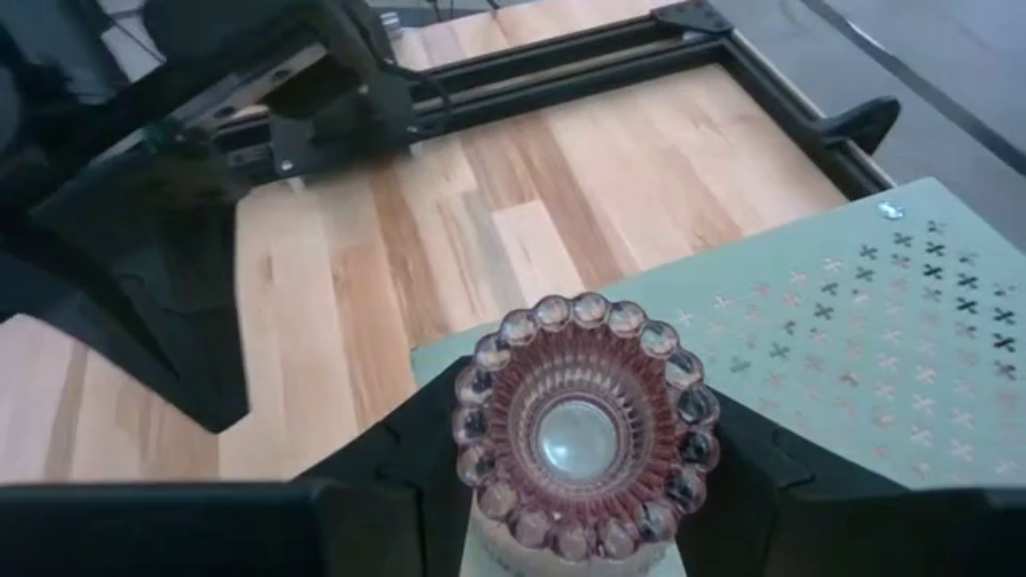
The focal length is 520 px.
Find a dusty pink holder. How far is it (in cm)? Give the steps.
Pixel: (585, 415)
Opposite edges: (455, 437), (715, 418)
Span in the image = √((715 − 455)² + (437 − 418)²) = 261 px
Real span ≈ 3.7 cm
Distance = focal length × real span / span in the image = 520 × 3.7 / 261 = 7.4 cm
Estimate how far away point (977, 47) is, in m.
1.897
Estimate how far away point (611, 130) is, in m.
0.472
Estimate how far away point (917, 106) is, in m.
1.734
